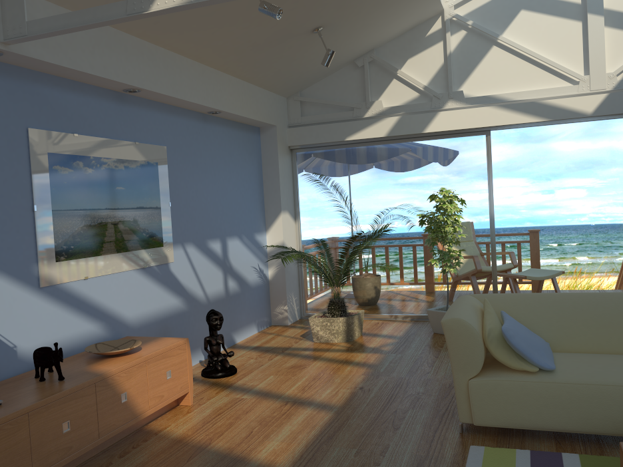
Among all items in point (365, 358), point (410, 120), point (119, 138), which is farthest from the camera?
point (410, 120)

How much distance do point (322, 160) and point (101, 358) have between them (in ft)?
12.6

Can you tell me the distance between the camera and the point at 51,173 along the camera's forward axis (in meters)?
3.58

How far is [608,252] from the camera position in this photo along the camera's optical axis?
1169cm

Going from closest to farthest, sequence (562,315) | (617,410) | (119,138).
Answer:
(617,410), (562,315), (119,138)

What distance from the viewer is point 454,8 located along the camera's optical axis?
20.0 ft

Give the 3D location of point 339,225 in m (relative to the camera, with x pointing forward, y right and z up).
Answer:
(6.70, 0.31, 0.09)

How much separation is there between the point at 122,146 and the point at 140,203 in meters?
0.45

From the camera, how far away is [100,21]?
280 cm

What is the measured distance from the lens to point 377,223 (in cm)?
655

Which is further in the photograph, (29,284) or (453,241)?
(453,241)

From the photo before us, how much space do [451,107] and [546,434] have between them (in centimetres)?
376

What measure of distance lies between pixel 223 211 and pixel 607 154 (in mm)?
8983

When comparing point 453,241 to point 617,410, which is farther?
point 453,241

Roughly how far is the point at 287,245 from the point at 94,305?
2968 mm

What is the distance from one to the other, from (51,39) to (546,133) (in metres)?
10.7

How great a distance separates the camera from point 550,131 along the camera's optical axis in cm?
1193

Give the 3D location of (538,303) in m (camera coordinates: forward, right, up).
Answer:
(3.73, 1.42, -0.44)

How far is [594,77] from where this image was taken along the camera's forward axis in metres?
5.66

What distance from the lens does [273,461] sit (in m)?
3.03

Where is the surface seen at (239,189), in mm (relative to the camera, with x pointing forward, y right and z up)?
(5966, -732, 442)

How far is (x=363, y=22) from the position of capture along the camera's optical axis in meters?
5.55

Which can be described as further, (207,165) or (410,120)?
(410,120)
